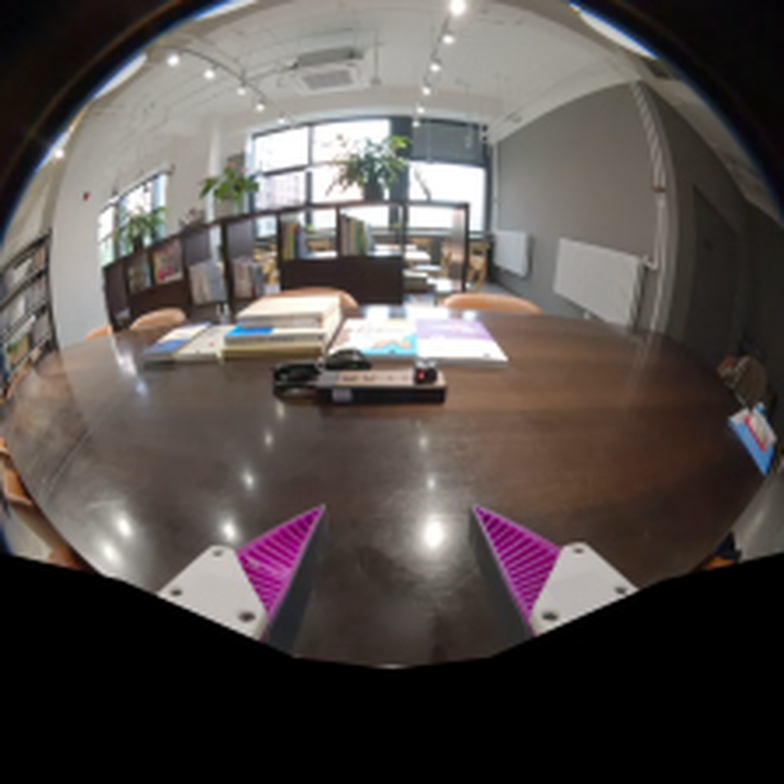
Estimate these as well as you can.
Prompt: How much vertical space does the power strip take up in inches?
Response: 1.3

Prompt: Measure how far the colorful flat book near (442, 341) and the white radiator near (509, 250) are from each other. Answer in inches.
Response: 200.1

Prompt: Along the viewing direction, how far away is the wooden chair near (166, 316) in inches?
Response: 43.6

